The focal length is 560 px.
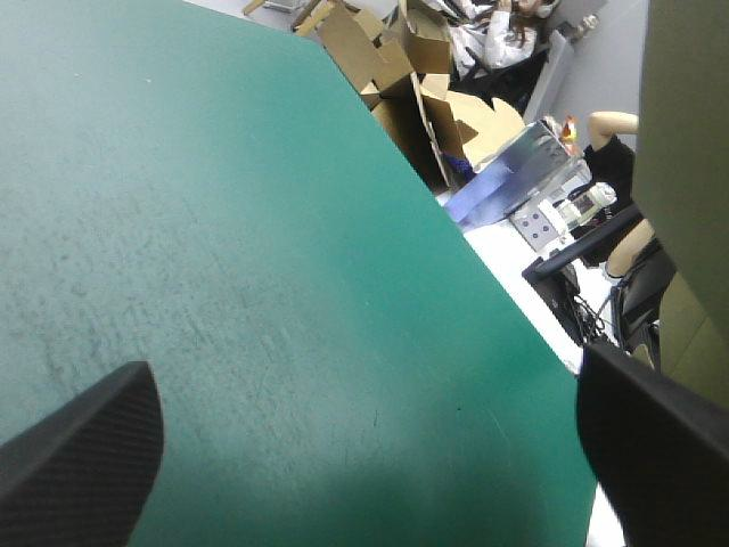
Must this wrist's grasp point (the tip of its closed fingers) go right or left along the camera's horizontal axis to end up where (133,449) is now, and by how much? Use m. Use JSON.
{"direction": "left", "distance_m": 0.044}

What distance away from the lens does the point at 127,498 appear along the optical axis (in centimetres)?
10.4

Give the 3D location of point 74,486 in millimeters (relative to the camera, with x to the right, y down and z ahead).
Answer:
(-44, 37, 88)

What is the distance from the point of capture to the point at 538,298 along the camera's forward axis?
35.92 inches

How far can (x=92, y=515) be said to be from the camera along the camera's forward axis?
0.093 meters

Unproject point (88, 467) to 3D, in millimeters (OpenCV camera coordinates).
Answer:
(-44, 36, 92)

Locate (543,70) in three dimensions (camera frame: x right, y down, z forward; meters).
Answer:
(0.802, -0.767, 2.476)

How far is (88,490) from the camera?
0.301 ft

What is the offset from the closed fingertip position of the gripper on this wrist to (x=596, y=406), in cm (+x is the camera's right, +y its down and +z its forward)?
(4.4, 0.0, -0.9)

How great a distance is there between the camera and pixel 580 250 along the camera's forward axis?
88.3 centimetres

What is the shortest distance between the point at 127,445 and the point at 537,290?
89.0 centimetres

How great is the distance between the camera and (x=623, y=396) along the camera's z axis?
0.328 feet

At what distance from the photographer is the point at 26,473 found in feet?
0.253

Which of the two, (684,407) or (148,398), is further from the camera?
(148,398)

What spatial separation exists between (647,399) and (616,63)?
256.7 cm

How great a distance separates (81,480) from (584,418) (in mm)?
93

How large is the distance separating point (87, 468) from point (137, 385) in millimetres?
20

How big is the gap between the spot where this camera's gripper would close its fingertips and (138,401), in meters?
0.046

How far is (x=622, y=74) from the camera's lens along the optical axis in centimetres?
231.1

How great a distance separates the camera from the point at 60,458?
0.277 ft

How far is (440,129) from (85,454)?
80.7 centimetres

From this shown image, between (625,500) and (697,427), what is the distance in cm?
2.7
